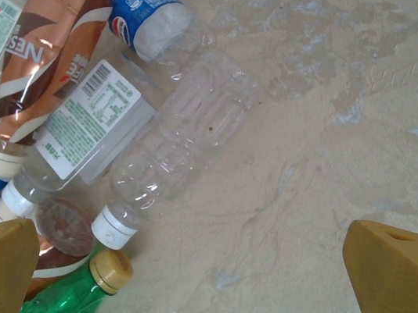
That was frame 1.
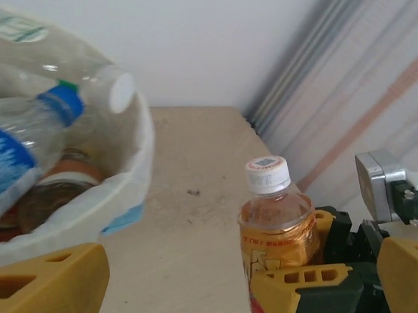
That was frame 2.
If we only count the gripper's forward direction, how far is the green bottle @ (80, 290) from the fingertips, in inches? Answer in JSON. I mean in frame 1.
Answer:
{"value_in": 2.8}
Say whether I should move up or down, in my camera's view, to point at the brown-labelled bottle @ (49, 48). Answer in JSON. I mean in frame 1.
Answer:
{"value": "up"}
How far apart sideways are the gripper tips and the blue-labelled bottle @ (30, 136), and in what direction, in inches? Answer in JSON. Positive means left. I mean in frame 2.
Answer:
{"left_in": 5.4}
